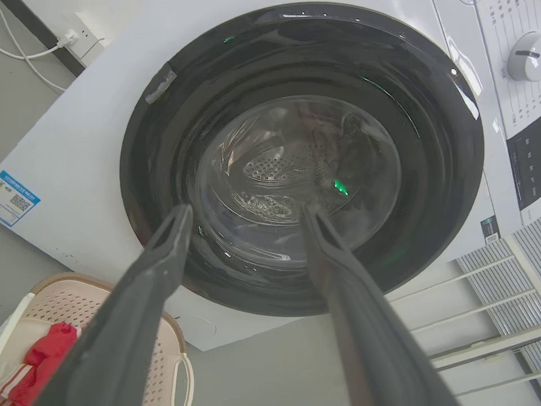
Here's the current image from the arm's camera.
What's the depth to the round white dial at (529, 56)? Approx. 34.2 cm
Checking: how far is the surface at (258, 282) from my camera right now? Approx. 51.2 cm
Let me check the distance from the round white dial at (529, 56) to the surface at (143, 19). Approx. 46.7 cm
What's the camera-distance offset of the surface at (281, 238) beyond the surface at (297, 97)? Approx. 18.2 cm
